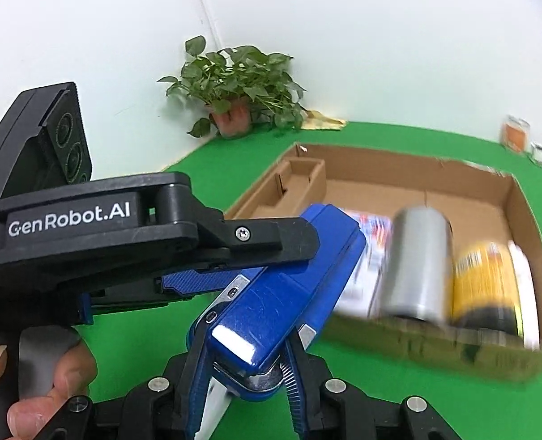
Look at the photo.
<question>The spot at pixel 283,344 and the spot at pixel 194,235: which one is nearer to the camera?</question>
<answer>the spot at pixel 194,235</answer>
<question>Of the two, the spot at pixel 178,326 and the spot at pixel 421,392, which one is farther back?</question>
<answer>the spot at pixel 178,326</answer>
<question>the depth at the spot at pixel 370,230? In millimeters, please.</question>
<answer>around 358 millimetres</answer>
